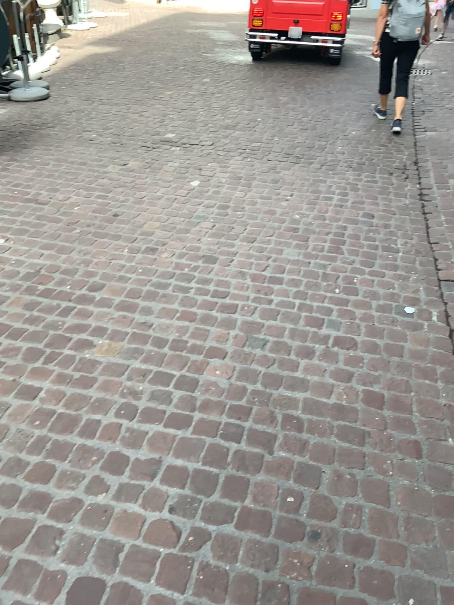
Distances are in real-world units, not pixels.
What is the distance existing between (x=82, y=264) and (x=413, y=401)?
6.20ft

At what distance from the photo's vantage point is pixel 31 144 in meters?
4.65

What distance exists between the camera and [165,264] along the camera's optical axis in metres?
2.86

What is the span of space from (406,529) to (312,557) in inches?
12.2

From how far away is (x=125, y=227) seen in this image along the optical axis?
10.7 ft

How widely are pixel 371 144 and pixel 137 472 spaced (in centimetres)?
402

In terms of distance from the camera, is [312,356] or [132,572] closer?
[132,572]

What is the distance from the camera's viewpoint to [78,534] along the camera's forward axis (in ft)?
4.93

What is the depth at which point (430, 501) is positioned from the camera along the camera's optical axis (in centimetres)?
159

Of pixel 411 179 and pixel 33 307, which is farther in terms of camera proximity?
pixel 411 179

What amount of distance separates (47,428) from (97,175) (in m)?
2.65

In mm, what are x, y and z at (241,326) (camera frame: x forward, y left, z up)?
(2383, -72, -144)

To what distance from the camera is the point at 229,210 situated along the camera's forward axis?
11.4 feet

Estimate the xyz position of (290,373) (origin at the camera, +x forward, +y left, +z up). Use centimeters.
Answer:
(211, -27, -33)

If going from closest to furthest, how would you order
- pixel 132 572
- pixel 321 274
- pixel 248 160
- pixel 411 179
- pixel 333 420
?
pixel 132 572 → pixel 333 420 → pixel 321 274 → pixel 411 179 → pixel 248 160

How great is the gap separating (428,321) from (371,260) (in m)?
0.61

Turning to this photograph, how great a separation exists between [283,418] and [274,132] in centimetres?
371

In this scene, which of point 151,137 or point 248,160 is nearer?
point 248,160

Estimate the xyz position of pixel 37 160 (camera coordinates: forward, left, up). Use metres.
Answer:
(4.30, 1.62, 1.16)

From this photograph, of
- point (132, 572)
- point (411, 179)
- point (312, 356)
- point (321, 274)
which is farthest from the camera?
point (411, 179)

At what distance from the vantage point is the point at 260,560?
1.43 metres

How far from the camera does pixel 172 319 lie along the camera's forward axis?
7.98 feet

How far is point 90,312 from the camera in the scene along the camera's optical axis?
2477 millimetres
